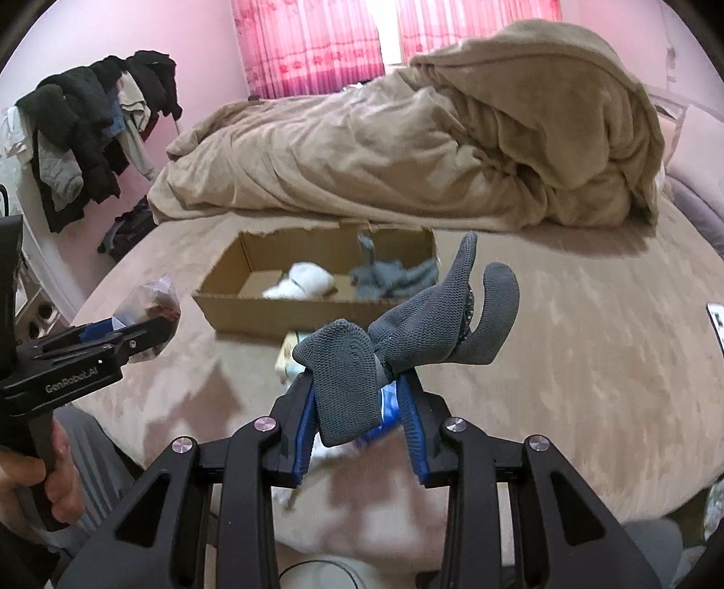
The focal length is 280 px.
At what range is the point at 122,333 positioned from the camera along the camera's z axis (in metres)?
0.129

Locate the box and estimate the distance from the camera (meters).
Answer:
(253, 313), 0.267 meters

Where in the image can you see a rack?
(88,134)

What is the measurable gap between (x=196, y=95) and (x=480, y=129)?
2486 millimetres

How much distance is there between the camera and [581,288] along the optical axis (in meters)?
0.307

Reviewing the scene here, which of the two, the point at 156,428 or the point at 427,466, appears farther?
the point at 156,428

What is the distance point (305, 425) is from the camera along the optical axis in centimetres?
7.9

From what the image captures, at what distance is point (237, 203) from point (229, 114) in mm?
378

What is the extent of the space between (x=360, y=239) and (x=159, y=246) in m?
0.542

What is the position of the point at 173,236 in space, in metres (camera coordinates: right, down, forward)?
(-0.451, -0.140, 0.558)

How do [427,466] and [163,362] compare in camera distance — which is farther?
[163,362]

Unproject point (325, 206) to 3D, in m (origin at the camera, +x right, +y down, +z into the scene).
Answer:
(-0.063, -0.154, 0.474)

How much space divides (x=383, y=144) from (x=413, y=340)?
0.384 m

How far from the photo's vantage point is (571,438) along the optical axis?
0.178 meters

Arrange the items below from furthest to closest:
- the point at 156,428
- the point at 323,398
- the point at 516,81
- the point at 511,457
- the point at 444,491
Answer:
the point at 516,81 > the point at 156,428 > the point at 444,491 > the point at 323,398 > the point at 511,457

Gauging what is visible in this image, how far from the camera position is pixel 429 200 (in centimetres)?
42.8

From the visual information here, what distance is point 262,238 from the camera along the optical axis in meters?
0.353

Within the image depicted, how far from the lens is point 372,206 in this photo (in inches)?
18.03

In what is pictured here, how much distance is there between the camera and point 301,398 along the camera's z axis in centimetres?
9.2

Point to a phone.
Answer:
[721,327]
